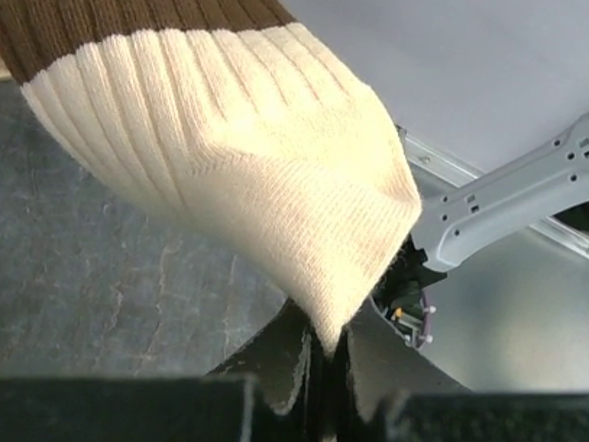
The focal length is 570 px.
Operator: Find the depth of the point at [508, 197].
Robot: approx. 18.6 inches
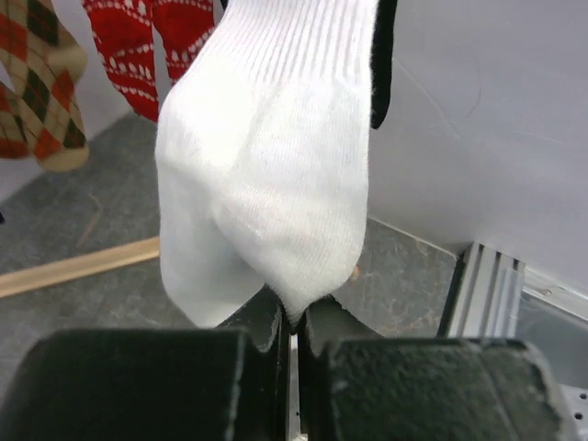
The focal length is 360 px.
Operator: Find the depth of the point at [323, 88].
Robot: approx. 3.7 inches
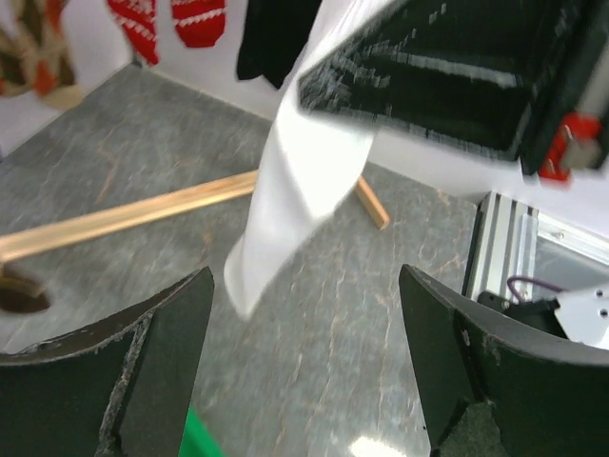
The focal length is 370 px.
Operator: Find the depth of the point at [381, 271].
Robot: approx. 21.5 inches
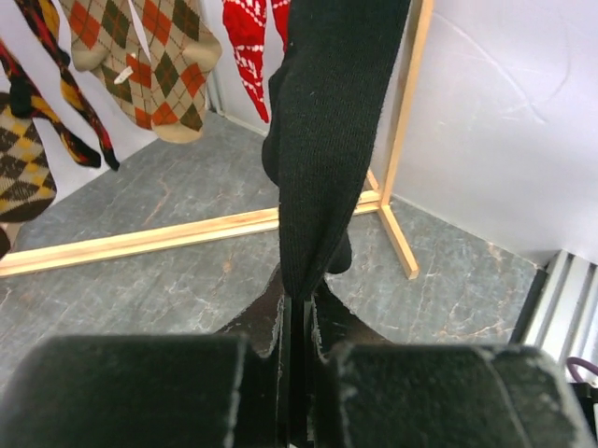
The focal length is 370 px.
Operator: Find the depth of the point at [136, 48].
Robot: approx. 18.2 inches
